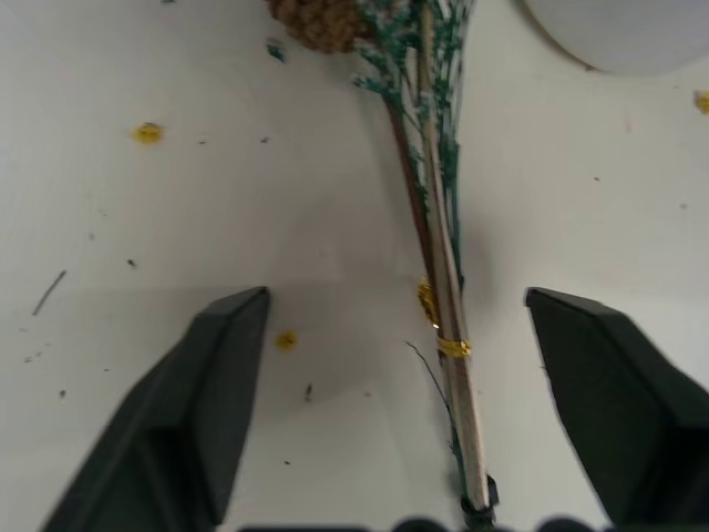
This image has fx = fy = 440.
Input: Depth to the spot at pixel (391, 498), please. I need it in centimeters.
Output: 11.7 cm.
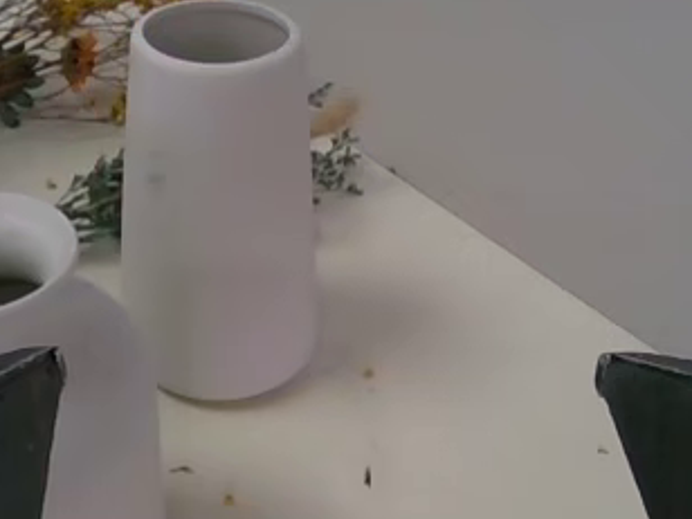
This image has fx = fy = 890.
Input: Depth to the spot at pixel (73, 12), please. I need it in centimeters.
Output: 46.3 cm.
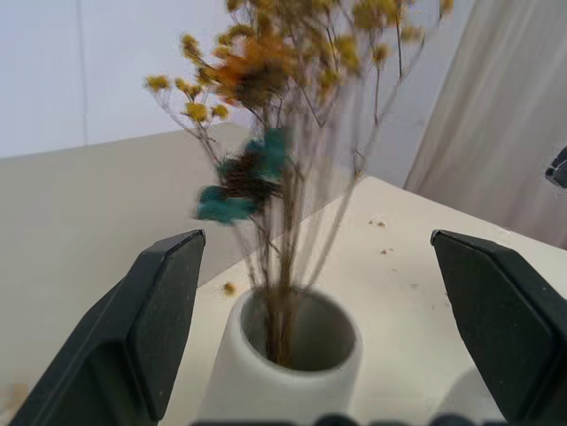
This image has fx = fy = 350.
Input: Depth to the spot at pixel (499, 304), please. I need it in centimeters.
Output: 7.3 cm.
